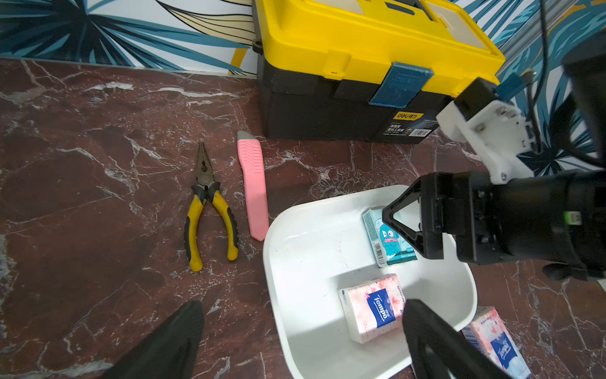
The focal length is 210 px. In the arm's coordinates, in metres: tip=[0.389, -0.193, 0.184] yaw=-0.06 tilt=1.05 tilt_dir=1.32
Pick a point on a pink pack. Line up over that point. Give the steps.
Pink pack: pixel (373, 306)
Spot straight below the gripper: (254, 319)
Offset right in the picture ≈ 0.129 m
Offset up in the picture ≈ 0.011 m
Picture right, in the arm's axes = (cos(yaw), sin(yaw)) = (cos(-0.06), sin(-0.06)) = (0.998, -0.060)
Picture up, in the arm's axes = (-sin(yaw), cos(yaw)) = (0.060, 0.998)
Move = offset right × picture right + offset up × picture up = 0.129 × (0.998, -0.060) + 0.011 × (0.060, 0.998) = (0.129, 0.003) m
New position = tip + move = (0.389, -0.193) + (0.129, 0.003) = (0.518, -0.190) m
Length of the move = √(0.129² + 0.003²) = 0.129 m
Already lined up (within 0.02 m)? 0.129 ≥ 0.02, so no
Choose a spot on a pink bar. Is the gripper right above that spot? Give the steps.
Pink bar: pixel (254, 183)
Spot straight below the gripper: (254, 319)
Offset right in the picture ≈ -0.019 m
Offset up in the picture ≈ 0.151 m
Picture right, in the arm's axes = (cos(yaw), sin(yaw)) = (cos(-0.06), sin(-0.06)) = (0.998, -0.060)
Picture up, in the arm's axes = (-sin(yaw), cos(yaw)) = (0.060, 0.998)
Move = offset right × picture right + offset up × picture up = -0.019 × (0.998, -0.060) + 0.151 × (0.060, 0.998) = (-0.010, 0.152) m
New position = tip + move = (0.389, -0.193) + (-0.010, 0.152) = (0.379, -0.041) m
Length of the move = √((-0.010)² + 0.152²) = 0.152 m
Lined up (within 0.02 m)? 0.152 ≥ 0.02, so no
